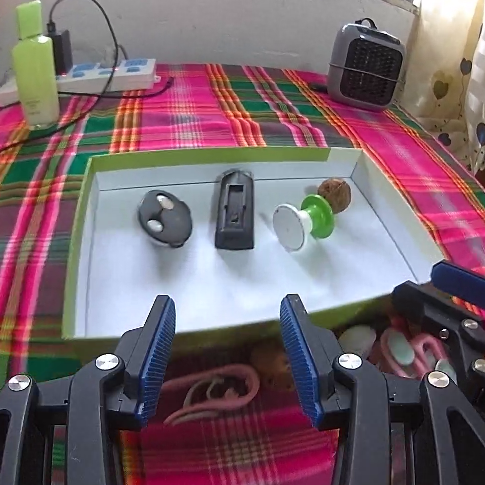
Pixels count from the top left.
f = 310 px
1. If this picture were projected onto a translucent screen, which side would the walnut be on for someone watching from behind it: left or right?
left
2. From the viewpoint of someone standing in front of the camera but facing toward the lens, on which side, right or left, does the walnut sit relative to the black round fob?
left
